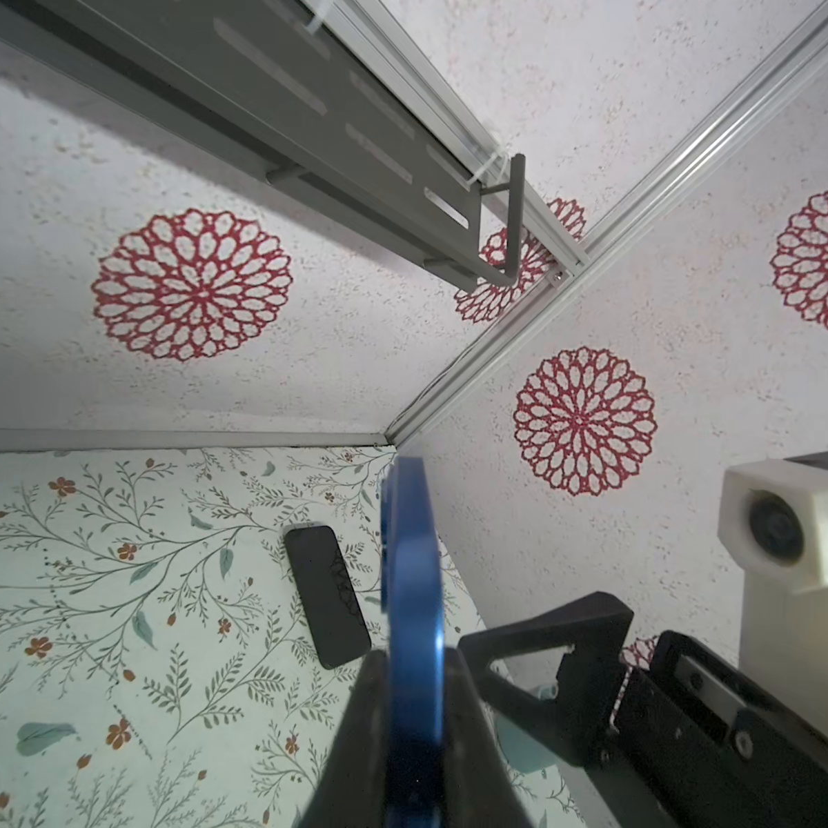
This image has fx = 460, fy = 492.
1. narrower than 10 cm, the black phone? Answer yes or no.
Yes
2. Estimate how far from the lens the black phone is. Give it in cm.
49.4
